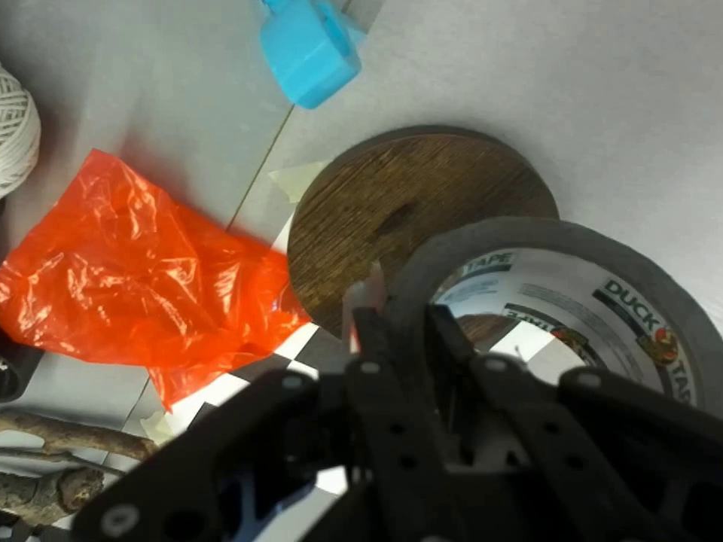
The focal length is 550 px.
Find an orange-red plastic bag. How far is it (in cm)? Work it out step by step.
Pixel: (128, 284)
Edges: (32, 229), (256, 360)
Size in the image = √((256 − 32)² + (360 − 229)²) = 259 px
Physical size ≈ 17.8 cm
Depth = focal length × physical size / size in the image = 550 × 17.8 / 259 = 37.8 cm
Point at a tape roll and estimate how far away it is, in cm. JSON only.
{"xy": [539, 272], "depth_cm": 19.5}
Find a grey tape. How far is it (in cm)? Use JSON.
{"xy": [499, 234], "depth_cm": 18.9}
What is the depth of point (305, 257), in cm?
35.7
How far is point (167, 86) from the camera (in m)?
0.30
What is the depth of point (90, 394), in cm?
46.0
